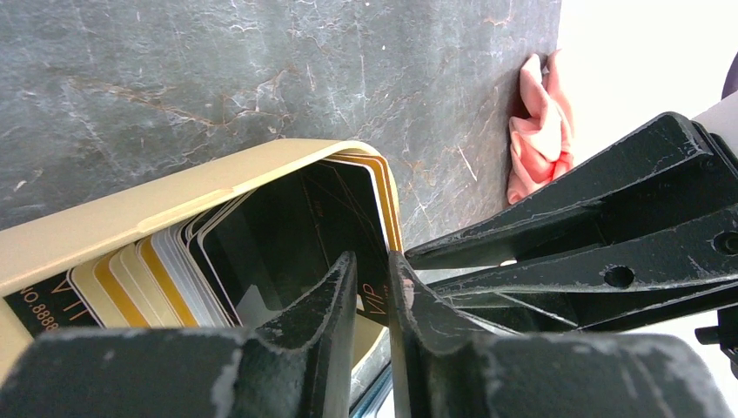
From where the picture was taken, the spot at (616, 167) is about 148 millimeters away.
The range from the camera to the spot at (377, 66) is 219 millimeters.
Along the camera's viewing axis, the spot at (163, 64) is 123 millimeters out.
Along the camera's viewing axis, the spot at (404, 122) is 253 millimeters out.
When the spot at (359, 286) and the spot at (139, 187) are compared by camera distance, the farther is the spot at (359, 286).
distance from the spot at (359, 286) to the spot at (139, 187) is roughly 98 millimeters
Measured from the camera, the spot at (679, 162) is 136 millimeters away.
